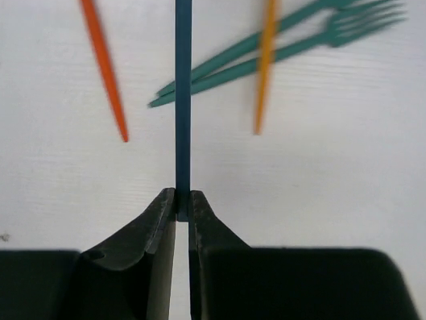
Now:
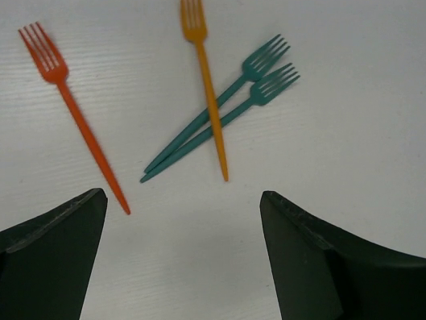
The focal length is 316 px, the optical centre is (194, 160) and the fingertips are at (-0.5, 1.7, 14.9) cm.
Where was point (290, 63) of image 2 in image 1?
out of view
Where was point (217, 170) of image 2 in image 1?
[248, 117]
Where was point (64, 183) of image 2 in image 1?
[54, 83]
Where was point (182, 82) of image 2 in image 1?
out of view
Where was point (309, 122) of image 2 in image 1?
[385, 84]
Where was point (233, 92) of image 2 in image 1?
[301, 18]
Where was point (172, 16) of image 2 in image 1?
out of view
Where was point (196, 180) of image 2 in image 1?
[218, 122]
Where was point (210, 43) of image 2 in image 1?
out of view
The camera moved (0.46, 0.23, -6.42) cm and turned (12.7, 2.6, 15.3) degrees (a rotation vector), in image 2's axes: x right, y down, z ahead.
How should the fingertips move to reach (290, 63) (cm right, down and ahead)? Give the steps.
Match in image 1: out of view, so can't triangulate
Depth ≈ 29.5 cm
Right of the camera = (x - centre x) · depth / focal length = (290 - 194) · 29.5 / 316 = 9.0 cm
Down from the camera = (y - centre y) · depth / focal length = (63 - 160) · 29.5 / 316 = -9.1 cm
From the fingertips = (right, down, depth) - fingertips = (9.0, -9.1, 29.5) - (-0.5, 1.7, 14.9) = (9.5, -10.8, 14.6) cm
Between the fingers? no
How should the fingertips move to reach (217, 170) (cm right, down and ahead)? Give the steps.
Match in image 1: (248, 117)
Lens distortion: small
With the camera's turn undone = (248, 117) rotated by (-12.7, -2.6, -15.3) degrees = (229, 176)
Disparity in x = 229 - 217 = 12 px
Pixels from centre = 229 - 194 = 35 px
Depth = (focal length · move right - pixels from centre · move ahead) / disparity = (316 · 0.46 - 35 · (-6.42)) / 12 = (145.36 - (-224.7)) / 12 = 370.06 / 12 = 30.8 cm
Right of the camera = (x - centre x) · depth / focal length = (217 - 194) · 30.8 / 316 = 2.2 cm
Down from the camera = (y - centre y) · depth / focal length = (170 - 160) · 30.8 / 316 = 1.0 cm
From the fingertips = (right, down, depth) - fingertips = (2.2, 1.0, 30.8) - (-0.5, 1.7, 14.9) = (2.7, -0.7, 15.9) cm
Between the fingers? no
